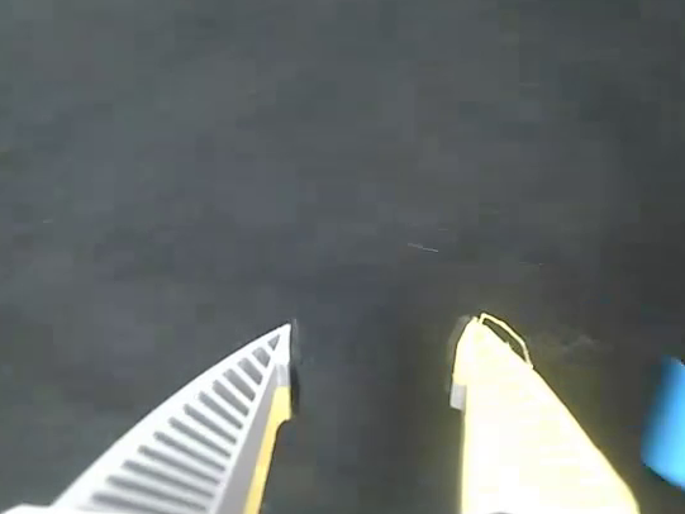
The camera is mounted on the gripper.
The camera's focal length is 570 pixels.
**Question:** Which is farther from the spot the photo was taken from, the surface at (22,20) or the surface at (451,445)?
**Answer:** The surface at (451,445).

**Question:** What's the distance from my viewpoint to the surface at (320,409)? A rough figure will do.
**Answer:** 18 centimetres.

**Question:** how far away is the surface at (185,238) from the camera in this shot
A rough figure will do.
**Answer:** 17 centimetres.

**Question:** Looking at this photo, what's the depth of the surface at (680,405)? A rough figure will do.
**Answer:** 17 centimetres.

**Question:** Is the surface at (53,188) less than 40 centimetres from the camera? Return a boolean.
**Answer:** True

